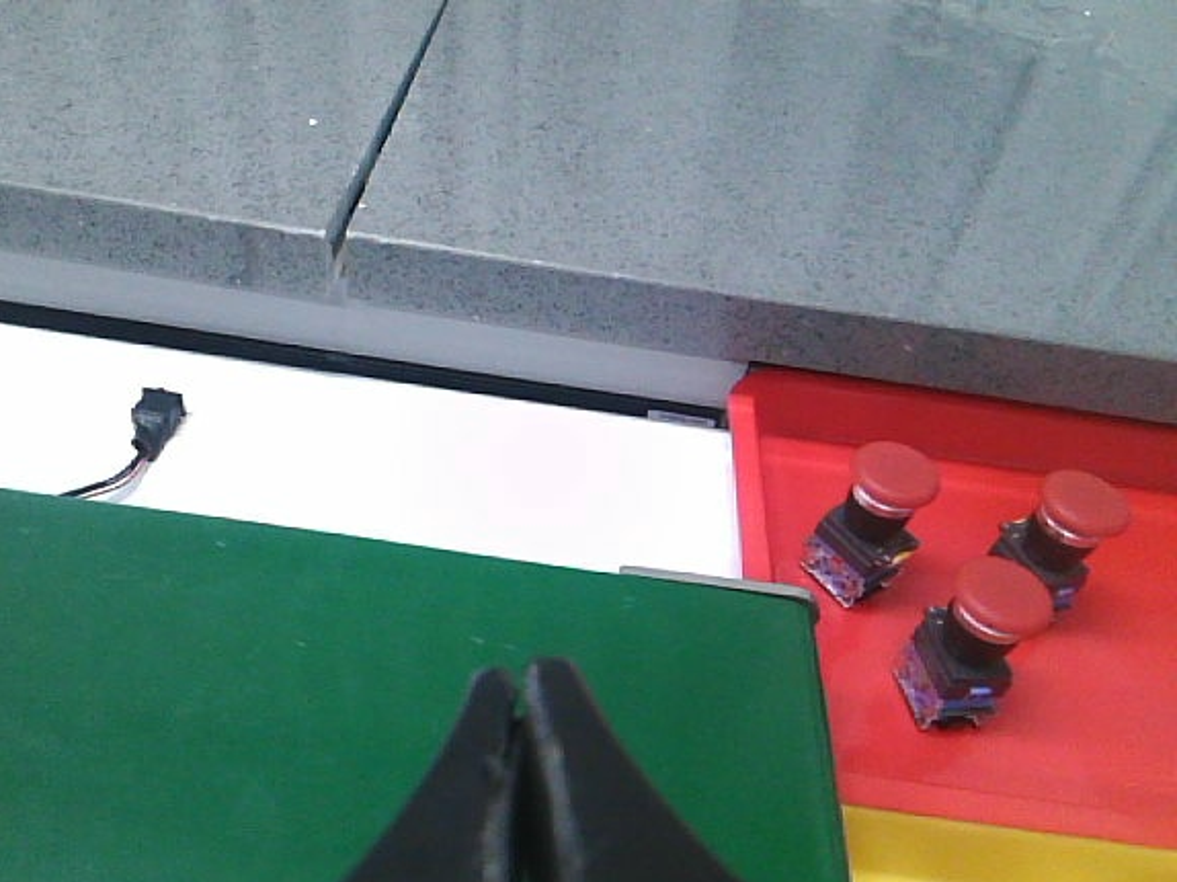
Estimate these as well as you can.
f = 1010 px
If the camera pans right, will the round red push button at pixel column 1083, row 507 drift toward the middle of the frame?
Yes.
Which way should the camera pan to push the yellow plastic tray at pixel column 934, row 880 out of the frame as quickly as possible: left or right?
Left.
Sorting the image centre and the yellow plastic tray at pixel column 934, row 880 by x ascending, which comes first, the centre or the object?
The centre.
